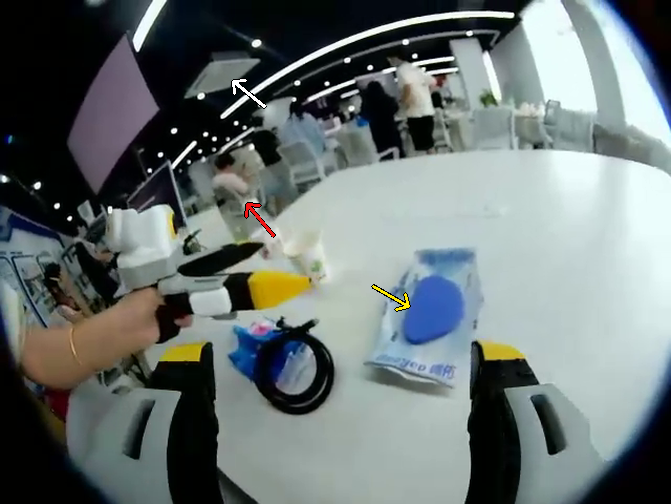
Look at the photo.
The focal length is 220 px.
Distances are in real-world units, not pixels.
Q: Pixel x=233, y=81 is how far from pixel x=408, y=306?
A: 398.6 cm
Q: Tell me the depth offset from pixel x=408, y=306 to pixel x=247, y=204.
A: 9.0 cm
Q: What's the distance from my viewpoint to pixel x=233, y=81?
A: 252.2 cm
